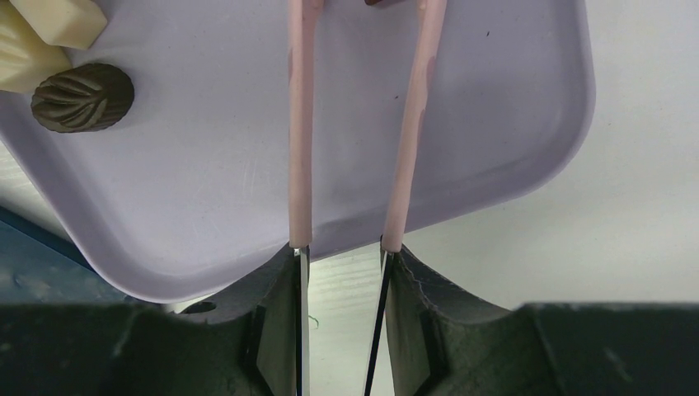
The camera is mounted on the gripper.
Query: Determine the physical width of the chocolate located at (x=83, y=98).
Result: Close to 2.3 centimeters.
